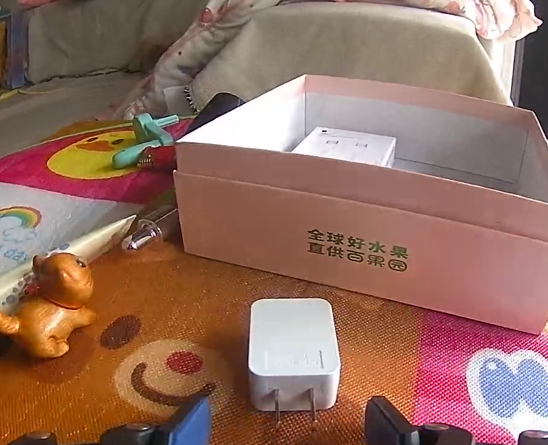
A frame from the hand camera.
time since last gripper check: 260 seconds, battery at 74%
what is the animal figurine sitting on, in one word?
mat

If I drew a straight line from the box at column 370, row 247 to the charger at column 293, row 354, how long would it be? No need to be exact.
7 centimetres

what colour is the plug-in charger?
white

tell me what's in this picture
a few small items, including a plug-in charger and a little animal figurine, sit on a colourful cartoon mat near an open box with chinese writing on it.

Which is farther from the spot the photo was taken from, the charger at column 293, row 354 or the box at column 370, row 247?
the box

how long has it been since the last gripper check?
260 seconds

